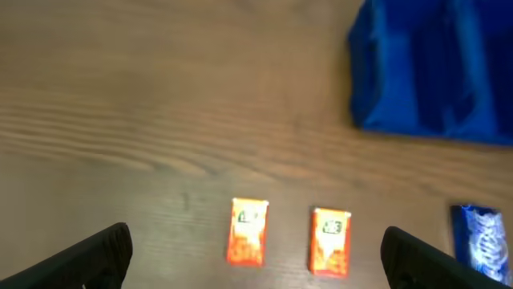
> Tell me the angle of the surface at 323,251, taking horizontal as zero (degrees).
4
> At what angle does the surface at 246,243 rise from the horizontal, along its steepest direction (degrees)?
4
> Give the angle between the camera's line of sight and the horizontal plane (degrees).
72
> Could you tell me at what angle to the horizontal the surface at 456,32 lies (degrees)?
87
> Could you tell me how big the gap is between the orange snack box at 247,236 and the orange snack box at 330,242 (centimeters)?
5
